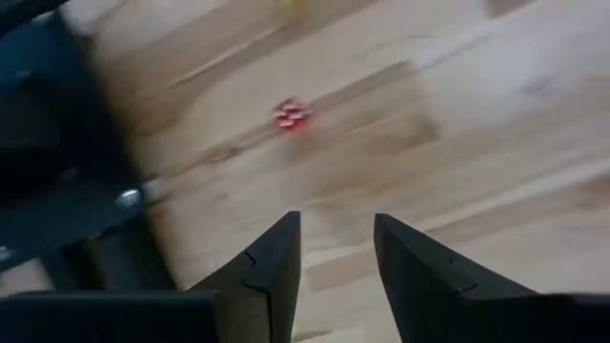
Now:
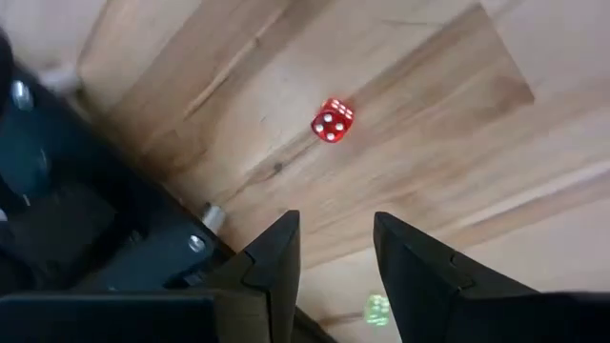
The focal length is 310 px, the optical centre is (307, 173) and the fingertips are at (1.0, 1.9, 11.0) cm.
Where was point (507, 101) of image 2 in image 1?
[420, 135]
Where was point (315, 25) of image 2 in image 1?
[298, 43]
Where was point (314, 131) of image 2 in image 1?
[274, 123]
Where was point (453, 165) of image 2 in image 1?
[377, 181]
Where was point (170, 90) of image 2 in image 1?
[164, 62]
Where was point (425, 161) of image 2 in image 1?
[356, 173]
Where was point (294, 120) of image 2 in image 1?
[259, 112]
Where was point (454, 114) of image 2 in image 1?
[383, 136]
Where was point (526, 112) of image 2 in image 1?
[434, 147]
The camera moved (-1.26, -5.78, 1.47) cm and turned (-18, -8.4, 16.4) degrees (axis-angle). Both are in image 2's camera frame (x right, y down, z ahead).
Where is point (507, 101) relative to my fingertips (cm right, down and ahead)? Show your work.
Match in image 1: (420, 135)
Lens distortion: small
With the camera's turn undone = (420, 135) rotated by (18, 8.4, -16.4) degrees = (457, -22)
Shift in y = -22 − 101 = -123 px
Pixels from centre = -22 − 173 = -195 px
Depth = (focal length × move down − pixels from centre × move ahead) ÷ shift = (310 × (-5.78) − (-195) × 1.47) ÷ (-123) = (-1791.8 − (-286.65)) ÷ (-123) = -1505.15 ÷ (-123) = 12.2 cm
Right of the camera = (x − centre x) × depth ÷ focal length = (507 − 307) × 12.2 ÷ 310 = 7.9 cm
Down from the camera = (y − centre y) × depth ÷ focal length = (101 − 173) × 12.2 ÷ 310 = -2.8 cm
Offset = (right, down, depth) − fingertips = (7.9, -2.8, 12.2) − (1.0, 1.9, 11.0) = (6.9, -4.7, 1.2) cm
Between the fingers? no
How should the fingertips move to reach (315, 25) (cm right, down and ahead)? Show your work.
Match in image 1: (298, 43)
Lens distortion: small
With the camera's turn undone = (298, 43) rotated by (18, 8.4, -16.4) degrees = (286, -89)
Shift in y = -89 − 25 = -114 px
Pixels from centre = -89 − 173 = -262 px
Depth = (focal length × move down − pixels from centre × move ahead) ÷ shift = (310 × (-5.78) − (-262) × 1.47) ÷ (-114) = (-1791.8 − (-385.14)) ÷ (-114) = -1406.66 ÷ (-114) = 12.3 cm
Right of the camera = (x − centre x) × depth ÷ focal length = (315 − 307) × 12.3 ÷ 310 = 0.3 cm
Down from the camera = (y − centre y) × depth ÷ focal length = (25 − 173) × 12.3 ÷ 310 = -5.9 cm
Offset = (right, down, depth) − fingertips = (0.3, -5.9, 12.3) − (1.0, 1.9, 11.0) = (-0.7, -7.8, 1.3) cm
Between the fingers? no
